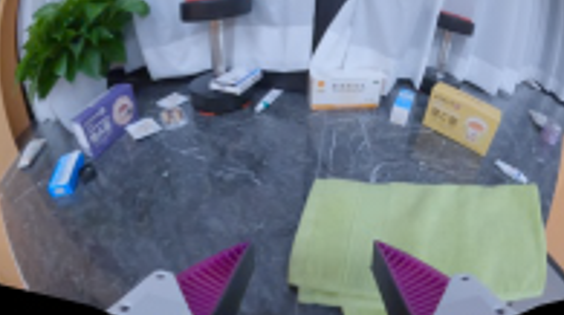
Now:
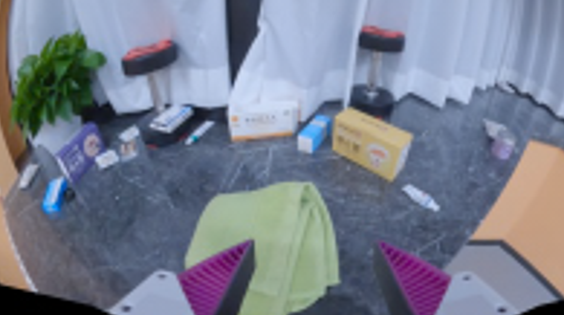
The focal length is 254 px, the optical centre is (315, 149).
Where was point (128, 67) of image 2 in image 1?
[189, 11]
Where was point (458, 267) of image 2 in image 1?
hidden
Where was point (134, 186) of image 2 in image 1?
[191, 159]
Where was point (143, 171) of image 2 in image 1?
[200, 142]
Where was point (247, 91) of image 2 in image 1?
[331, 56]
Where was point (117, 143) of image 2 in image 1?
[154, 111]
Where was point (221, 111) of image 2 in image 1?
[298, 76]
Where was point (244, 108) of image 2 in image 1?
[329, 73]
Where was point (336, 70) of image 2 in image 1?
[413, 49]
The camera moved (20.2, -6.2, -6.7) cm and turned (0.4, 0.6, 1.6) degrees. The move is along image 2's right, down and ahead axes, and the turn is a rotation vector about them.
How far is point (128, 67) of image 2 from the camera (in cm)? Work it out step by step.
Match in image 1: (189, 11)
Lens distortion: too large to triangulate
Depth by eye ~ 46.0 cm
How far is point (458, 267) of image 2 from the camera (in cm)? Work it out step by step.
Match in image 1: hidden, so can't triangulate
Depth by eye ~ 123.2 cm
